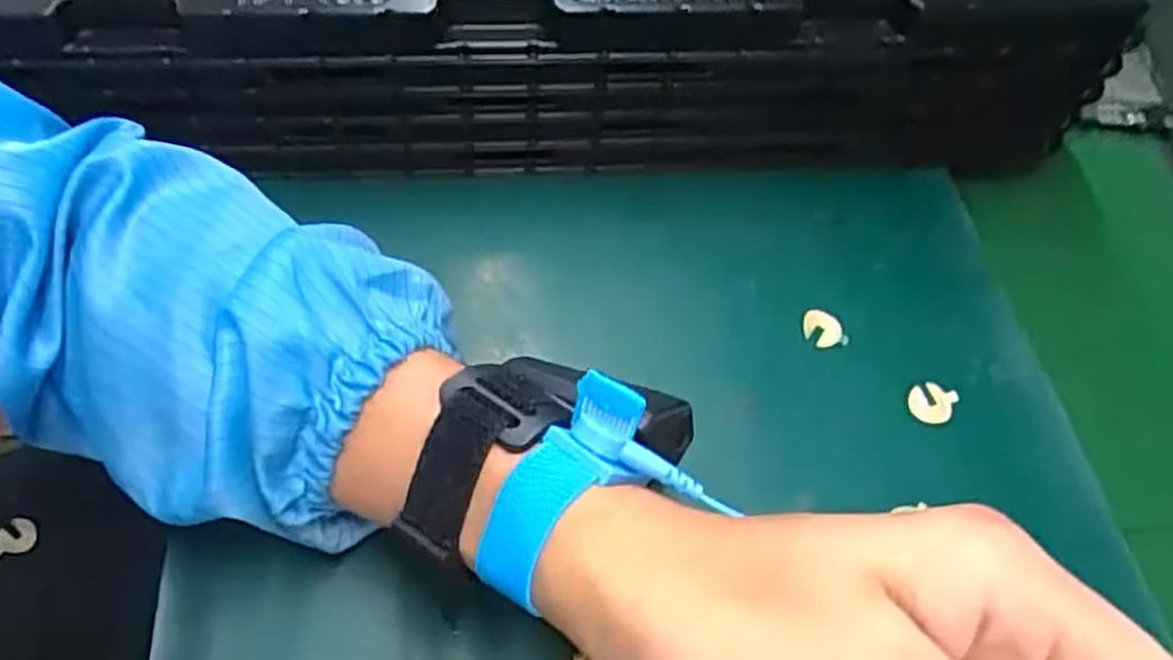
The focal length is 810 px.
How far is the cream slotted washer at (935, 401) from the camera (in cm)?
33.7
